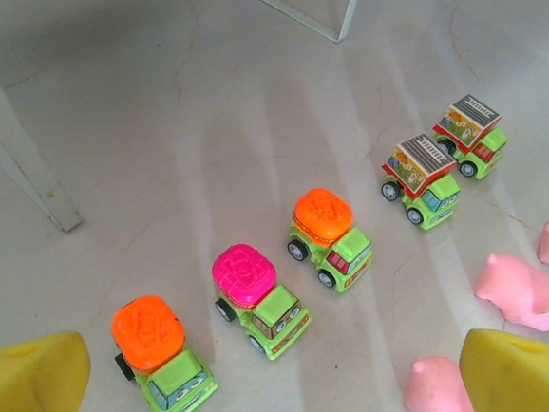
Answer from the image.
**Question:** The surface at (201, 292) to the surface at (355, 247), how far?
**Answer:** 3.3 inches

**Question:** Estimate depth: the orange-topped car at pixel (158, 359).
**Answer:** 5.8 inches

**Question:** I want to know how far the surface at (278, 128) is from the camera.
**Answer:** 10.9 inches

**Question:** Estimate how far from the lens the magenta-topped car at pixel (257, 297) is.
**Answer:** 6.6 inches

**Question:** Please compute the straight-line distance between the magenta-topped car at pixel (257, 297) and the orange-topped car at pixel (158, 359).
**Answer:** 1.9 inches

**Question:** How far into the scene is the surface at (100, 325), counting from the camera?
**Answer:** 7.2 inches

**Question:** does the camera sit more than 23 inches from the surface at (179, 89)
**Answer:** no

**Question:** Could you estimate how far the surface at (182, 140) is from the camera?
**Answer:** 10.2 inches

